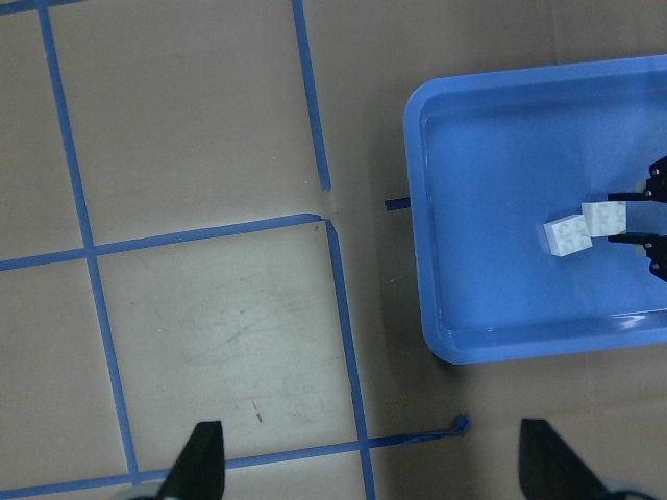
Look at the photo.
How far is the blue tray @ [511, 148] beyond where the jaws currently end, along the gripper axis?
a: 0.32 m
b: 0.56 m
Answer: a
Where does the blue tray sit, left or right, with respect to the gripper?
a: left
b: right
Answer: b
In the wrist cam view, is the blue tray up or down from where the gripper points, and by how much?
a: up by 0.13 m
b: down by 0.13 m
Answer: a
